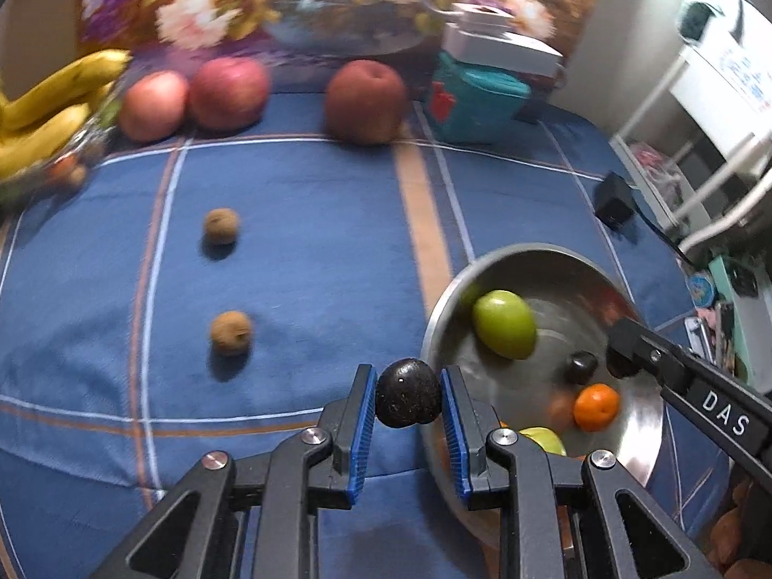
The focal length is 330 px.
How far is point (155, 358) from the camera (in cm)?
16.0
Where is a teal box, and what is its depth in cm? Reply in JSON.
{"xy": [471, 102], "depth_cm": 27.5}
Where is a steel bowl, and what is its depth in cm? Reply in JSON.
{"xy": [575, 302], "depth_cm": 26.4}
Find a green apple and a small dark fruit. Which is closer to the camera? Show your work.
Green apple: pixel (504, 324), depth ≈ 20.4 cm
Small dark fruit: pixel (409, 387), depth ≈ 11.0 cm
Depths: 11.0 < 20.4
Closer to the camera: small dark fruit
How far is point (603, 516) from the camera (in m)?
0.045
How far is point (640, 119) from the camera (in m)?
0.453
